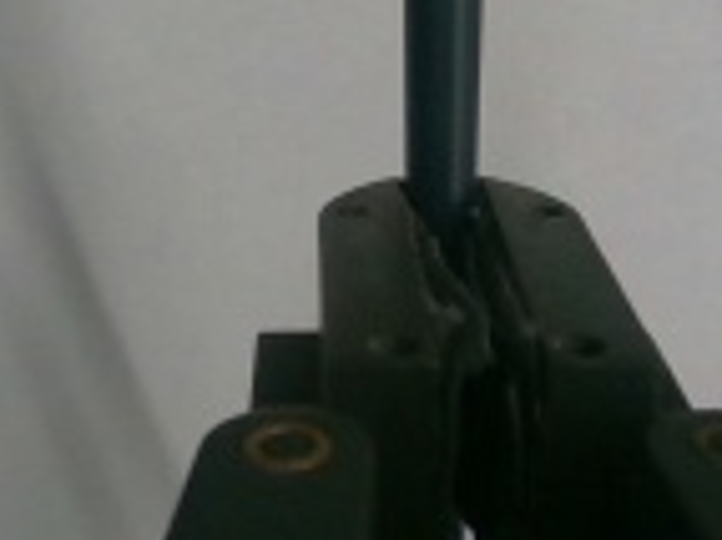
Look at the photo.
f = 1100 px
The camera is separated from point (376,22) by 7.3 inches.
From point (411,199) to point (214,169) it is 2.6 inches.
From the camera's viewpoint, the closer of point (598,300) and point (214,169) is point (598,300).
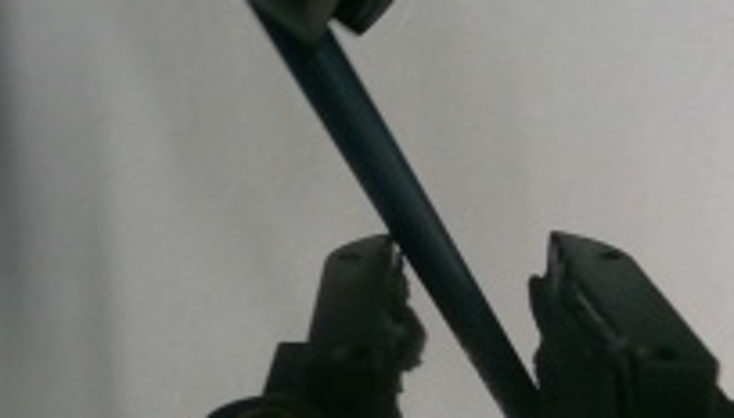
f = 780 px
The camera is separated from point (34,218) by 5.5 inches.
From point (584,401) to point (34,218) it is 4.0 inches.
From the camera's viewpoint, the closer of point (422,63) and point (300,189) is point (300,189).
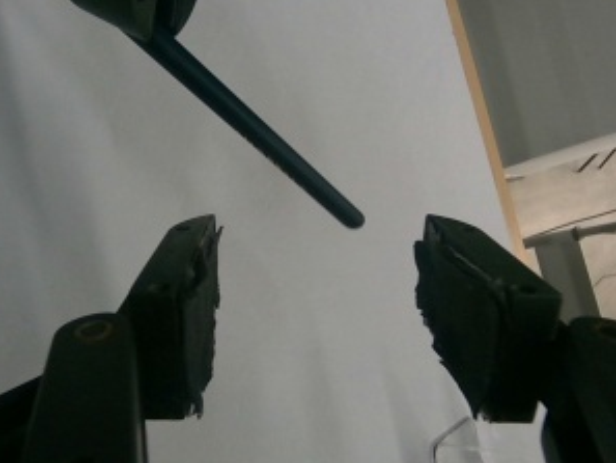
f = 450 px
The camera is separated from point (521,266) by 3.2 inches.
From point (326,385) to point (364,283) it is 2.5 inches.
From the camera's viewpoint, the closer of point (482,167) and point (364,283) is point (364,283).
